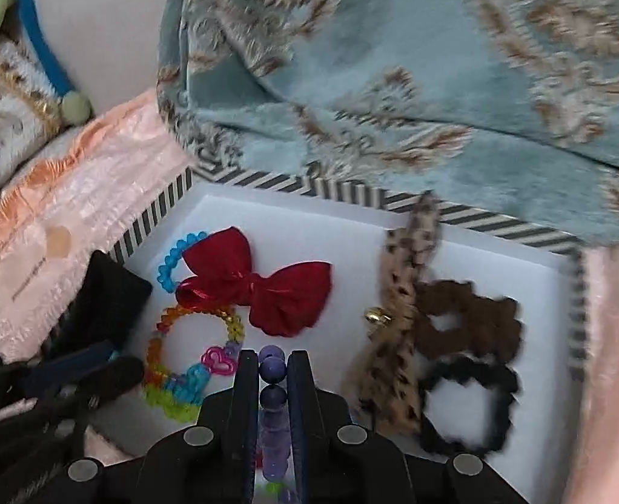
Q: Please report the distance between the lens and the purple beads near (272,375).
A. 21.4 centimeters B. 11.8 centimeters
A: B.
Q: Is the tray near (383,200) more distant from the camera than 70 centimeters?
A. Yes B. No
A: B.
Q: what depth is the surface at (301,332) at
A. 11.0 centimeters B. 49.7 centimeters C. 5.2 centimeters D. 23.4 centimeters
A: D.
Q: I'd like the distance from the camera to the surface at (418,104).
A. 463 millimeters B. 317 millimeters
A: B.
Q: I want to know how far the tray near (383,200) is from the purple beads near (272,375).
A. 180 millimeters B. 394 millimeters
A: A.
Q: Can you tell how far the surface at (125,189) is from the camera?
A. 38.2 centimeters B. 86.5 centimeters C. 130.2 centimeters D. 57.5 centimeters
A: A.
